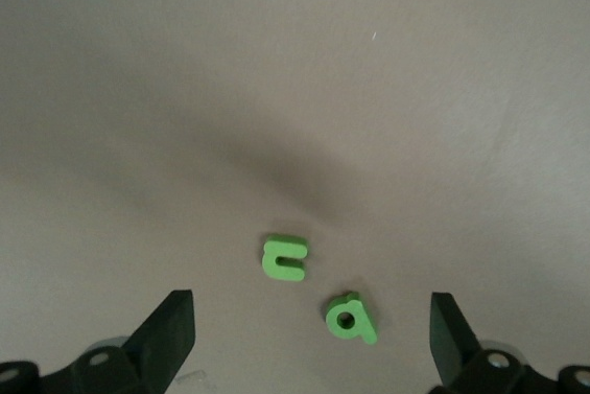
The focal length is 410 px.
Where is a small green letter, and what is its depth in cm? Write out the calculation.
Position in the image: (349, 320)
Endpoints: (331, 332), (368, 314)
Size in the image = sqrt((368 - 331)**2 + (332 - 314)**2) = 41 px
Actual size ~ 2.5 cm
Distance = focal length * actual size / size in the image = 410 * 2.5 / 41 = 25.0 cm
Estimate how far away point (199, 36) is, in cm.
20.1
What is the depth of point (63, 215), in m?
0.225
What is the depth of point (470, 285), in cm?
23.7
